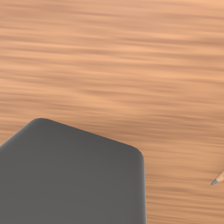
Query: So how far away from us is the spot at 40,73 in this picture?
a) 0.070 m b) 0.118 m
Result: b) 0.118 m
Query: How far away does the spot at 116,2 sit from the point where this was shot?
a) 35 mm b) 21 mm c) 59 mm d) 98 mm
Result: d) 98 mm
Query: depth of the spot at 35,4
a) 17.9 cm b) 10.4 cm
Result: b) 10.4 cm
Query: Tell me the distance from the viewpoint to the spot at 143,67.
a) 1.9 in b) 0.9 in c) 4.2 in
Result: c) 4.2 in
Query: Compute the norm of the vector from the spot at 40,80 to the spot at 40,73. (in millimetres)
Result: 4 mm
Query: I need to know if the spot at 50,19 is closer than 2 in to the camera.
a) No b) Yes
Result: a) No
